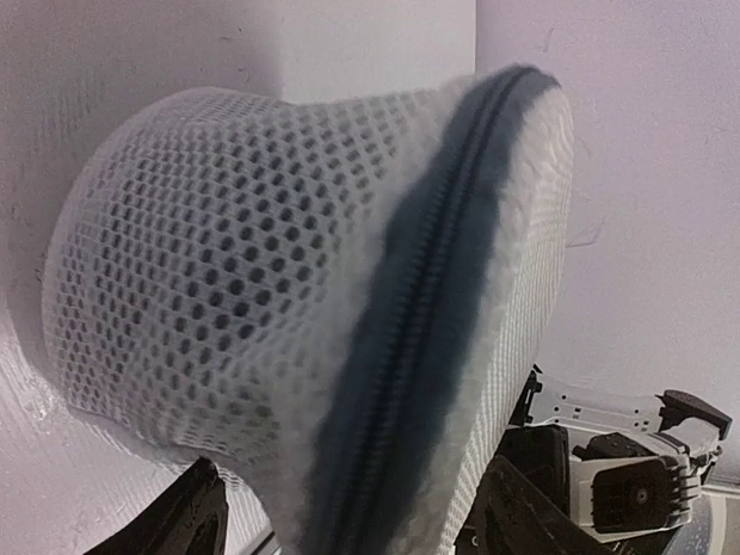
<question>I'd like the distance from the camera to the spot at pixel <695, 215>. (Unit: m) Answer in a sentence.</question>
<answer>Measured from the camera, the spot at pixel <695, 215> is 0.500 m away.</answer>
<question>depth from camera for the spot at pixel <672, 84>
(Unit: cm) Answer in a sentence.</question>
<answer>The spot at pixel <672, 84> appears at a camera distance of 45.5 cm.</answer>
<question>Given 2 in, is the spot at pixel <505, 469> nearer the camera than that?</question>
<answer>No.</answer>
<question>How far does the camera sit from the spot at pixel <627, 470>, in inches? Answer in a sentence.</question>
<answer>The spot at pixel <627, 470> has a depth from the camera of 6.2 in.</answer>
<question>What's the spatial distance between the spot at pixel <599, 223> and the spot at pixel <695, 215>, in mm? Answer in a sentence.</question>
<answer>The real-world distance between the spot at pixel <599, 223> and the spot at pixel <695, 215> is approximately 169 mm.</answer>
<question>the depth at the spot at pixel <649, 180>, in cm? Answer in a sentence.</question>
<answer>From the viewpoint of this photo, the spot at pixel <649, 180> is 52.2 cm away.</answer>
